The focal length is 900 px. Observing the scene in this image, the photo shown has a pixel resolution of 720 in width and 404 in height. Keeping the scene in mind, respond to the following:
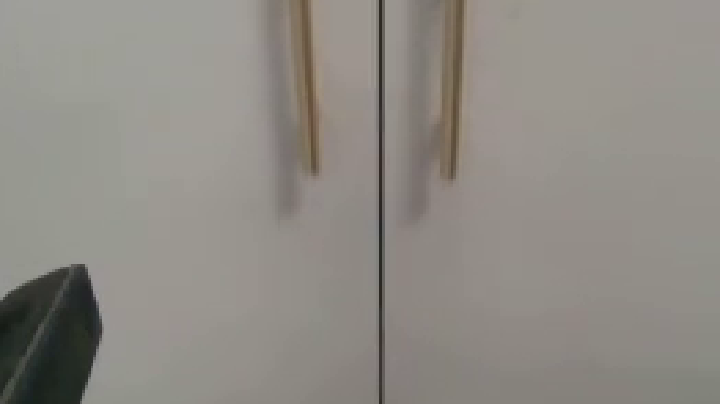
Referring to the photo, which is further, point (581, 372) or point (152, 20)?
point (581, 372)

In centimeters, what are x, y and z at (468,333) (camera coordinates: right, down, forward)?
(7.5, 9.1, 59.7)

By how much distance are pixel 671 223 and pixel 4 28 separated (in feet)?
1.330

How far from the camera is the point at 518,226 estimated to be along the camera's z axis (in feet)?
1.805

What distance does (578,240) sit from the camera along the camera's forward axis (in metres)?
0.554

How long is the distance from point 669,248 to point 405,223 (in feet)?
0.553

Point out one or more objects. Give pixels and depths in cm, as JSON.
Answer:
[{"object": "double cabinet doors", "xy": [644, 237], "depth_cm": 55.1}]

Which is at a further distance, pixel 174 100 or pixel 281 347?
pixel 281 347

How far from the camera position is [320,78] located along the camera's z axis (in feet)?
1.650

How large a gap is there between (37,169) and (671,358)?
0.439m

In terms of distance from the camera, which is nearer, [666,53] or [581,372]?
[666,53]

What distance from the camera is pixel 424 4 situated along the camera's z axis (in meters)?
0.479

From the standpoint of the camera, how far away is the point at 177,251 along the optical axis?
569mm

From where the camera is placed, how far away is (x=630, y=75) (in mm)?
495

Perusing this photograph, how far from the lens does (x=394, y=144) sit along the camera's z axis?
522mm

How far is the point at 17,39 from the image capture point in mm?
498

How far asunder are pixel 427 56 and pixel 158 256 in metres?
0.218

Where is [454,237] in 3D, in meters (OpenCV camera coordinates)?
(0.060, 0.023, 0.555)
